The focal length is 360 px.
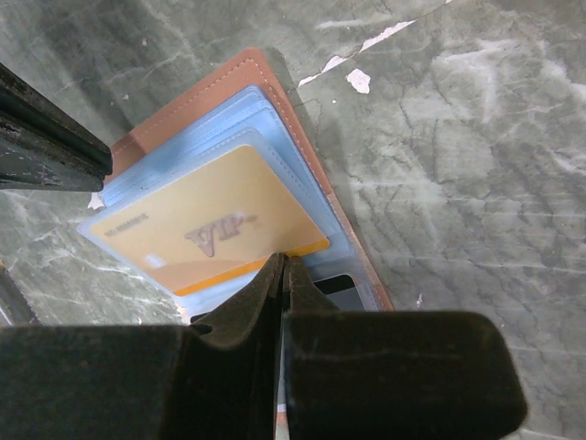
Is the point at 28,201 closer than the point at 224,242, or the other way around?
the point at 224,242

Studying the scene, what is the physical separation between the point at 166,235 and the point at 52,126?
58 mm

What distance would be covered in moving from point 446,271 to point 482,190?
0.033m

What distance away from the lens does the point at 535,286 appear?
0.411 ft

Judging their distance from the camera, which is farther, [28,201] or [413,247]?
[28,201]

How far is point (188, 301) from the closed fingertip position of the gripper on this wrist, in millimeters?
63

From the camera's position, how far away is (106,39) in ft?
0.490

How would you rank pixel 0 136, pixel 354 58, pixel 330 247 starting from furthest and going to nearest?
pixel 330 247, pixel 354 58, pixel 0 136

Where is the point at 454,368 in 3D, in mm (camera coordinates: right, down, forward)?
(13, 13, 31)

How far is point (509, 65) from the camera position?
10.6cm

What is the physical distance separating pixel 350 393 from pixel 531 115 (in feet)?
0.369

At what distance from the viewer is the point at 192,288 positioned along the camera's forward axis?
0.169m

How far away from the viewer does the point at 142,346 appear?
32 millimetres

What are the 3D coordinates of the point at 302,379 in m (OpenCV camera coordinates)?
(0.000, 0.014, 0.030)

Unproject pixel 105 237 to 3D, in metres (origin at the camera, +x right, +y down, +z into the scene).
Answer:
(-0.086, 0.009, 0.158)

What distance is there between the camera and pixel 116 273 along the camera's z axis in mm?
198

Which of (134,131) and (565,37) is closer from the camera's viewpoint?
(565,37)

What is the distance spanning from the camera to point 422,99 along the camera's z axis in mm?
117

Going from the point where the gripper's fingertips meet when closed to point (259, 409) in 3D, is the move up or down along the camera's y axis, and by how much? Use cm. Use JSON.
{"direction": "down", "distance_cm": 1.8}

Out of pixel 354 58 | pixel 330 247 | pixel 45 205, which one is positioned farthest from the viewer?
pixel 45 205

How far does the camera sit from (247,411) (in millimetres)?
61

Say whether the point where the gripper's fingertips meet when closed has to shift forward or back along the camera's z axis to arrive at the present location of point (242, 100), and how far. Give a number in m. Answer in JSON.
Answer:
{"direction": "back", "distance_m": 0.018}

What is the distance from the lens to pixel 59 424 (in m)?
0.028

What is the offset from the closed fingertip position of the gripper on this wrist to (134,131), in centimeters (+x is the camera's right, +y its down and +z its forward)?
(-6.9, -5.4, 0.6)

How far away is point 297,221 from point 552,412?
0.124 meters

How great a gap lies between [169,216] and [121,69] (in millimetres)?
67

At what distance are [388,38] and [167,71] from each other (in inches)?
3.45
